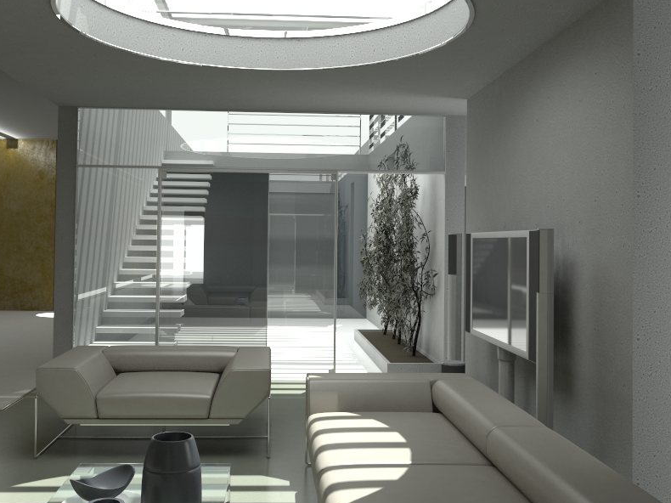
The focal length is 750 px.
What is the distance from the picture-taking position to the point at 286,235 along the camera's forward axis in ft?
24.7

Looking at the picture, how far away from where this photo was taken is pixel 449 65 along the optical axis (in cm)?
557

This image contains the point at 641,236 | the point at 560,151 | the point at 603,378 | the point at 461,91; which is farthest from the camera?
the point at 461,91

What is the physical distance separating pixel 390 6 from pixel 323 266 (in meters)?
3.15

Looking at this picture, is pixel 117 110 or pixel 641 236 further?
pixel 117 110

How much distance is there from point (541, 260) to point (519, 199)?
4.75ft

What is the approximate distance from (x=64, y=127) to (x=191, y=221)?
157 centimetres

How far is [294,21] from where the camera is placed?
538 cm

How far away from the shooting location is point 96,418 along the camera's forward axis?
4749 millimetres

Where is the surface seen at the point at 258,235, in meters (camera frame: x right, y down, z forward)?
(-0.77, -0.16, 7.51)

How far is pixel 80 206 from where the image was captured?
739 centimetres

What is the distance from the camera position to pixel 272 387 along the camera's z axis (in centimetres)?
716

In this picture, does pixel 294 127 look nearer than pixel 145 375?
No

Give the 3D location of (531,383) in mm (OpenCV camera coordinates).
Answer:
(1319, 889, 5175)

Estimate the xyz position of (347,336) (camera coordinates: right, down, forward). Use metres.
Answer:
(0.18, 1.25, 11.12)

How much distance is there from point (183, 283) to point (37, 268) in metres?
8.04

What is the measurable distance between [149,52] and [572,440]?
377cm

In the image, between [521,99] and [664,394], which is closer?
[664,394]

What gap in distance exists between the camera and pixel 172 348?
18.2 ft

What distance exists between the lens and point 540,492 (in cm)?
271

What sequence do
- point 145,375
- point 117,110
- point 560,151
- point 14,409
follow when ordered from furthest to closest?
point 117,110 → point 14,409 → point 145,375 → point 560,151

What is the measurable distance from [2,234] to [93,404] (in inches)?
423

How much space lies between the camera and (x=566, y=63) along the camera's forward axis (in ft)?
15.0
